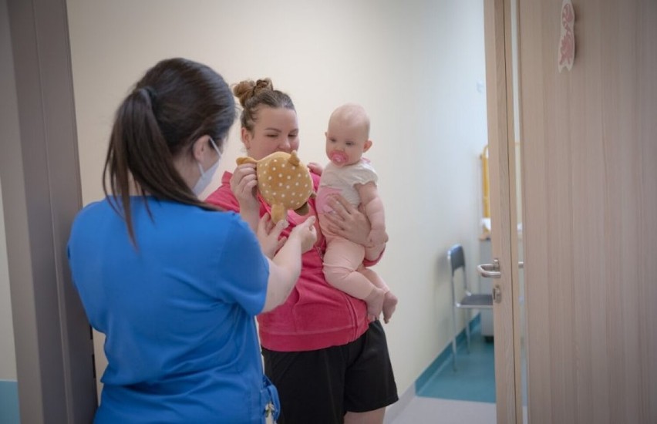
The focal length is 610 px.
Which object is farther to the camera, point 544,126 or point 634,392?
point 544,126

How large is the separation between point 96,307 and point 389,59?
101 inches

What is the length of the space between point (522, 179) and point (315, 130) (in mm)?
913

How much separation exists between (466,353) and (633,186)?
11.1 feet

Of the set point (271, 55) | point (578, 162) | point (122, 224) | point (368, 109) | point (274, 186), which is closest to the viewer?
point (122, 224)

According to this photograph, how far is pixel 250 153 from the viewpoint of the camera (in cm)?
158

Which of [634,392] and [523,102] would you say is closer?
[634,392]

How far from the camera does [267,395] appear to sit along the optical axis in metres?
1.16

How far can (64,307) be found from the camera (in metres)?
1.14

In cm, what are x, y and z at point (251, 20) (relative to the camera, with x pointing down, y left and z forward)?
(-66, 26, 210)

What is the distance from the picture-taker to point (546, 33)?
173cm

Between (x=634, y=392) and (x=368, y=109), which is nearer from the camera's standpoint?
(x=634, y=392)

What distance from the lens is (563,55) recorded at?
64.4 inches

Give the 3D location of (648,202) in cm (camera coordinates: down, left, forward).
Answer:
(-2, -69, 131)

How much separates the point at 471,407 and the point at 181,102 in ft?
9.53

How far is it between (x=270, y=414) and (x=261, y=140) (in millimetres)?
663

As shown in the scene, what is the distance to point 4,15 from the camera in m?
1.03

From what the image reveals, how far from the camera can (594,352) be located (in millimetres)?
1589

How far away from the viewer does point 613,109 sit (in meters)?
1.42

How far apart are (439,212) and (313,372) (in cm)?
277

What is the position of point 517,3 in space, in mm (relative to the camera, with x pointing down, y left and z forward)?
(-649, -589, 1895)

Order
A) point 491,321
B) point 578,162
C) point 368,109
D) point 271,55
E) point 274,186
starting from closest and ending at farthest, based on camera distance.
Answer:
1. point 274,186
2. point 578,162
3. point 271,55
4. point 368,109
5. point 491,321

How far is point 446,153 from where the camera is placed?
4.37 meters
